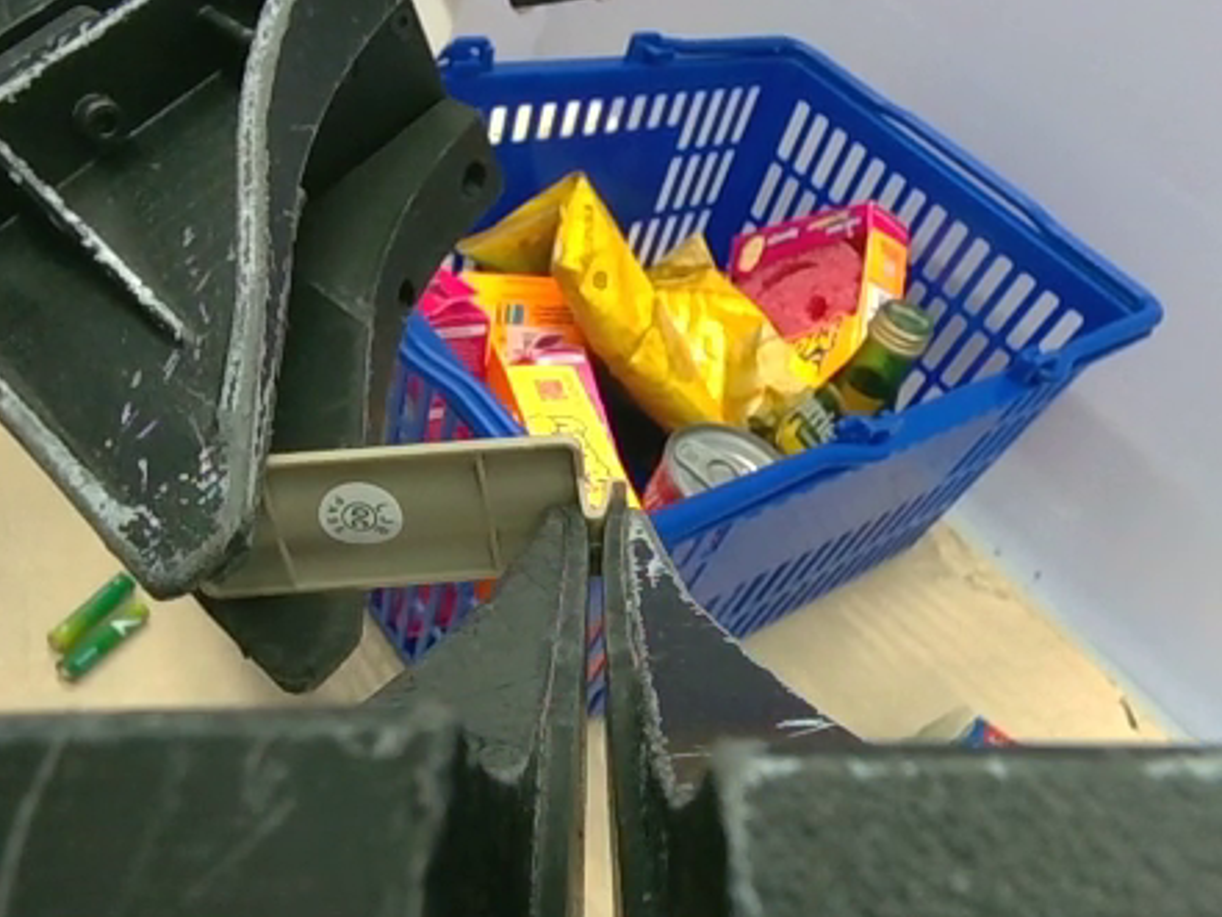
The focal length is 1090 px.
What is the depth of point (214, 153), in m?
0.163
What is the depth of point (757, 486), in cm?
35.4
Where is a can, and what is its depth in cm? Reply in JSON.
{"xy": [705, 458], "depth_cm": 52.0}
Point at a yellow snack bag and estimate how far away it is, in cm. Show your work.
Position in the image: (680, 333)
Endpoints: (529, 200), (766, 405)
Apparent size = √((766 − 529)² + (405 − 200)²) = 313 px
Real size ≈ 16.7 cm
Distance = focal length × real size ÷ apparent size = 1090 × 16.7 ÷ 313 = 58.2 cm
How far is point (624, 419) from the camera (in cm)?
58.3
